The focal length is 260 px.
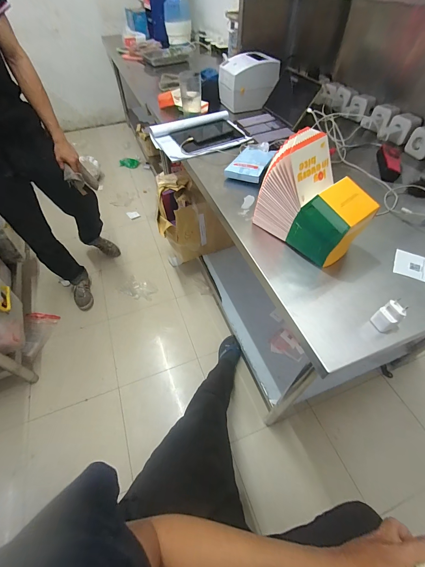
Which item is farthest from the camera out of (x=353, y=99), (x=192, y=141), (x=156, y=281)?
(x=156, y=281)

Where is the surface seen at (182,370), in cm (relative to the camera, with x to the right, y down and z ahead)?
(-15.3, 43.7, 128.9)

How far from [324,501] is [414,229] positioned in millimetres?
1030

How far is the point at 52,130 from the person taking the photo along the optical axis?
0.998 metres

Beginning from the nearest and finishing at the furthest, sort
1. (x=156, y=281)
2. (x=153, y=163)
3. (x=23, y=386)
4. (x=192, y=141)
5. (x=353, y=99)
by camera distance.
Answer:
(x=192, y=141) < (x=353, y=99) < (x=23, y=386) < (x=156, y=281) < (x=153, y=163)

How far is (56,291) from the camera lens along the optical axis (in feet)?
5.133

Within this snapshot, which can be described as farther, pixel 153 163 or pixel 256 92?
pixel 153 163

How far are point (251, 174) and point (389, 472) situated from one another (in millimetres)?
1252

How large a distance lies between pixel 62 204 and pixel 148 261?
1.917ft

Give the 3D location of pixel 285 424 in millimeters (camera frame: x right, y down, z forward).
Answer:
(321, 623, 1131)

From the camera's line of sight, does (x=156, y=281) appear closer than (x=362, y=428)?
No

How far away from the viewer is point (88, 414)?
1167 millimetres

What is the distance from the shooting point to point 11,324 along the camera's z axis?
1086 mm

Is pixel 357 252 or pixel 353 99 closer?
pixel 357 252

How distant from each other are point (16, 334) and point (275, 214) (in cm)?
118.2

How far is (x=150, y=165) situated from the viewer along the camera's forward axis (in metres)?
2.287

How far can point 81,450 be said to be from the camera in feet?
3.627

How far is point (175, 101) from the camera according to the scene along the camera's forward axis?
114.5 centimetres

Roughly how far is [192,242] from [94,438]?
102.0 centimetres

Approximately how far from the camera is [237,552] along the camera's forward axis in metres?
0.298

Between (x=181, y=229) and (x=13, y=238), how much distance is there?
94.9 cm

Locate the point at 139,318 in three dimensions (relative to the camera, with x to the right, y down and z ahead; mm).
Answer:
(-413, 197, 1450)

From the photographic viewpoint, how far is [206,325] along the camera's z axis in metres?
1.406
